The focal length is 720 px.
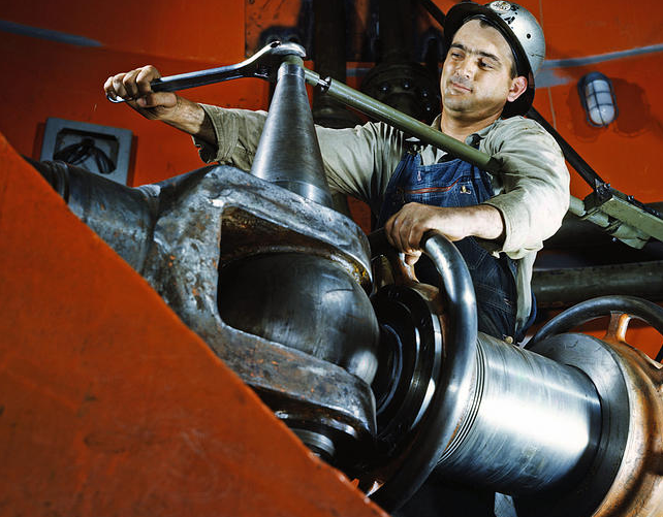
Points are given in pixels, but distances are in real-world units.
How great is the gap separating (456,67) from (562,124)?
37.4 inches

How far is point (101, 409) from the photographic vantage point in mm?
465

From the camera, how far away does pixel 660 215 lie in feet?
6.98

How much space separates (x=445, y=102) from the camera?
1.92 meters

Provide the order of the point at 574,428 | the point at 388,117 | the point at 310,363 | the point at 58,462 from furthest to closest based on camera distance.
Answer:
the point at 388,117, the point at 574,428, the point at 310,363, the point at 58,462

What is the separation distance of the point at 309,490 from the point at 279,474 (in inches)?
0.9

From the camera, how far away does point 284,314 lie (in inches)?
28.7

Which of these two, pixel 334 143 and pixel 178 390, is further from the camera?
pixel 334 143

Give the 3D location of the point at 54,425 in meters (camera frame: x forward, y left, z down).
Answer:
(0.46, 0.17, 0.10)

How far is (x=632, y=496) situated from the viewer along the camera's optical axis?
1143 millimetres

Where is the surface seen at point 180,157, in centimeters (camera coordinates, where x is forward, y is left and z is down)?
(247, 51, -34)

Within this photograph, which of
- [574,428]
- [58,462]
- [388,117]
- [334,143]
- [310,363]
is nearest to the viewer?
[58,462]

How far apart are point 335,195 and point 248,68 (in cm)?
73

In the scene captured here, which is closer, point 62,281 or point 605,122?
point 62,281

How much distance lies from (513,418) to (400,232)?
330mm

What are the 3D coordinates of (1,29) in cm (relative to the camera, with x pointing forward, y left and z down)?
(245, 108, -75)

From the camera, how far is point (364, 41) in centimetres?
283

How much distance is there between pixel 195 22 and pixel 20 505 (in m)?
2.46

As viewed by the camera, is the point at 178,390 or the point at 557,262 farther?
the point at 557,262

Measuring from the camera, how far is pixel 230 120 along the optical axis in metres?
1.68

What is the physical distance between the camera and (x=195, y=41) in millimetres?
2644

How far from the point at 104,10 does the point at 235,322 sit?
2187 millimetres

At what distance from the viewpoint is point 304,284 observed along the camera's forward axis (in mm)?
753
